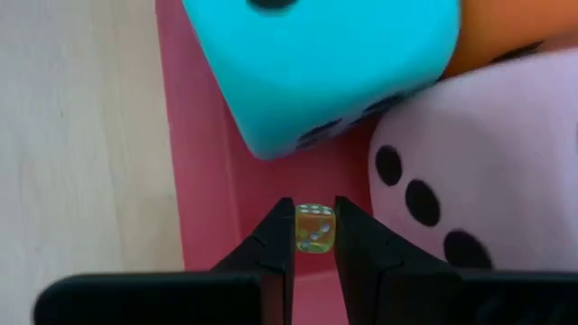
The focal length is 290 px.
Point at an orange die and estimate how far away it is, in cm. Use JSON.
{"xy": [313, 215], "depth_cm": 9.1}
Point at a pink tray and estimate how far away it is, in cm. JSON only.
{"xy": [231, 185], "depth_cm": 15.1}
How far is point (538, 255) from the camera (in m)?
0.07
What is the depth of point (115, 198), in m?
0.15
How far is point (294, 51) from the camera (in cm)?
7.7
